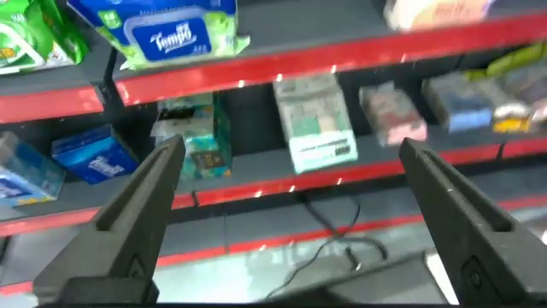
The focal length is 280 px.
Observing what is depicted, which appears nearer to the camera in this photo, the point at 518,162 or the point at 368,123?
the point at 368,123

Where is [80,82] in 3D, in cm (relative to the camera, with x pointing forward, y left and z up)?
(40.7, 28.5, 11.2)

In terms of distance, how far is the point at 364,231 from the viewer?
1.12m

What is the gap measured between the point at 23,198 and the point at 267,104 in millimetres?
690

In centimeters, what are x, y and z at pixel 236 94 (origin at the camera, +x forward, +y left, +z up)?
(82.8, 11.6, 18.9)

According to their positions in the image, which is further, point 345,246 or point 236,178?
point 345,246

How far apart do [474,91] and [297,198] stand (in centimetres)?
66.2

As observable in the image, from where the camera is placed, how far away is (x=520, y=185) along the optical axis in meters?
1.11

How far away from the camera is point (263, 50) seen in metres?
0.42

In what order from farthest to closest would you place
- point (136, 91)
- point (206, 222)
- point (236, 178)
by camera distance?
point (206, 222), point (236, 178), point (136, 91)

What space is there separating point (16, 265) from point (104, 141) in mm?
814

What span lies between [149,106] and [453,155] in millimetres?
860

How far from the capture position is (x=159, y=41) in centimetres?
37.5

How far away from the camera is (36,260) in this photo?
105.8cm

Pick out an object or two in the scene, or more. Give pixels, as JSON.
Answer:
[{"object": "dark cable", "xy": [354, 240]}]

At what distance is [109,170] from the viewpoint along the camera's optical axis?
29.31 inches

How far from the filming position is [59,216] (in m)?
0.73

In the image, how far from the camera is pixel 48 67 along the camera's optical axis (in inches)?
16.65
